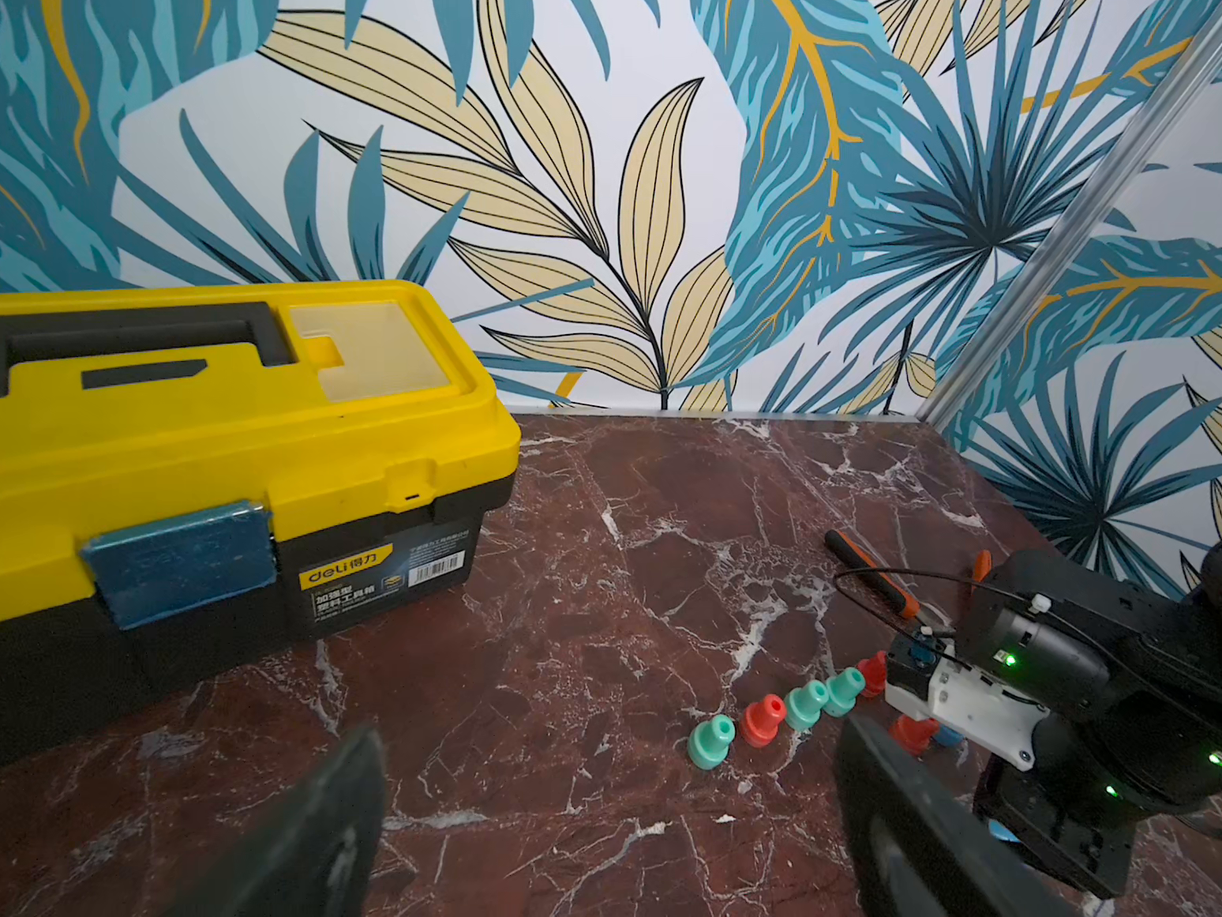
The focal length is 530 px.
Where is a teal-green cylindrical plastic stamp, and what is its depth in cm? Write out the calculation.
Pixel: (709, 744)
Endpoints: (698, 767), (723, 715)
Size in the image = sqrt((723 - 698)**2 + (767 - 715)**2) = 58 px
Physical size ~ 3.9 cm
Distance = focal length * physical size / size in the image = 530 * 3.9 / 58 = 35.6 cm
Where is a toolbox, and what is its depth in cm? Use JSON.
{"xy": [162, 480], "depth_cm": 23.1}
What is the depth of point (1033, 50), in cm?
58.6
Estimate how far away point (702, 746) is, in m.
0.376
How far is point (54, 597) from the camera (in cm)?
22.0
